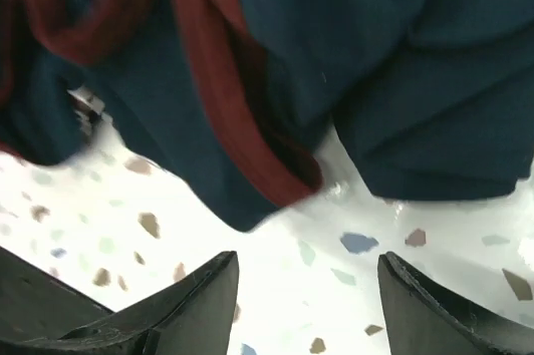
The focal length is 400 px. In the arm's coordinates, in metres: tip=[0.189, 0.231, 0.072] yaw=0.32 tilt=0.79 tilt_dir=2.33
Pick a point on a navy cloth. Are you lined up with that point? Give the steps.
Navy cloth: at (428, 62)
Going straight down, the gripper lands at: (356, 228)
Error right in the image ≈ 0.038 m
Error up in the image ≈ 0.073 m
Image right, in the arm's axes = (cos(yaw), sin(yaw)) = (cos(0.32), sin(0.32)) = (0.949, 0.315)
Image up, in the arm's axes = (-sin(yaw), cos(yaw)) = (-0.315, 0.949)
Move = error right × image right + error up × image up = 0.038 × (0.949, 0.315) + 0.073 × (-0.315, 0.949) = (0.013, 0.081) m
Goal = tip + move = (0.189, 0.231) + (0.013, 0.081) = (0.202, 0.312) m
Distance to move = √(0.013² + 0.081²) = 0.082 m
Lined up (within 0.02 m)? 0.082 ≥ 0.02, so no
